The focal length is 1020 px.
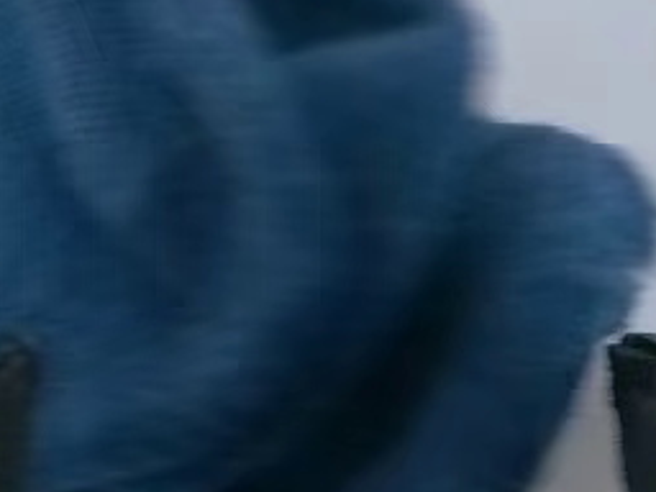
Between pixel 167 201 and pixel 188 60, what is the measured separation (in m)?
0.01

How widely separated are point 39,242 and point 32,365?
0.02 metres

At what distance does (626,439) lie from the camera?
9.8 cm

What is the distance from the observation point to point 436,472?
99 mm

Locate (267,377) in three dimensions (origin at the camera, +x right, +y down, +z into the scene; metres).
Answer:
(-0.006, 0.013, 0.100)

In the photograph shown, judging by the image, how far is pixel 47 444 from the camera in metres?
0.10

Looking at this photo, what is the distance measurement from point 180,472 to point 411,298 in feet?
0.10

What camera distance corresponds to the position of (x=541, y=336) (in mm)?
98

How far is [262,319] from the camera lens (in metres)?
0.10

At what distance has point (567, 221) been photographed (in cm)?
10.1

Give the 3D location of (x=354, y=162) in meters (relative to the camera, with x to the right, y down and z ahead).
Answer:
(0.003, -0.008, 0.105)

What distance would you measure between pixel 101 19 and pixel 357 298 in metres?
0.04

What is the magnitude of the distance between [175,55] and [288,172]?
2.0 cm

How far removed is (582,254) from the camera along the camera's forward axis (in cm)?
9.8

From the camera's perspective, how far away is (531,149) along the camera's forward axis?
10.5 centimetres

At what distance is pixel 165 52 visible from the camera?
0.11 m

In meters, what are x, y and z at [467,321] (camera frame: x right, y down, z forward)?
(0.013, 0.007, 0.101)
